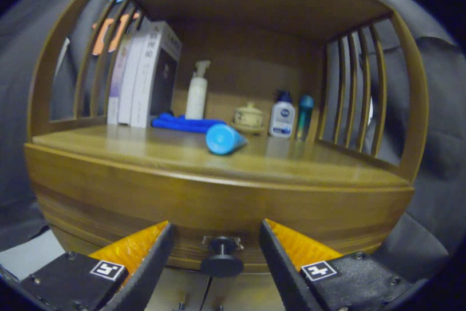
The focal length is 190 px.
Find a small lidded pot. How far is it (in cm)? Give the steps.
Pixel: (248, 115)
Opposite edges: (233, 118), (263, 118)
Apparent size = 263 - 233 = 30 px
Real size ≈ 7.1 cm
Depth = focal length * real size / apparent size = 190 * 7.1 / 30 = 45.0 cm
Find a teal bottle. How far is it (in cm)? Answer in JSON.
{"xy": [304, 114], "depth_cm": 45.2}
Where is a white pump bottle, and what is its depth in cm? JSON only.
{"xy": [196, 93], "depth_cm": 42.5}
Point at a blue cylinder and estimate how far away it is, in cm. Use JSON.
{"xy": [224, 138], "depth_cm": 19.4}
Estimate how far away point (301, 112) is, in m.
0.45
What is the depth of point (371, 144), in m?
0.25
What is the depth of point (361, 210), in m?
0.14
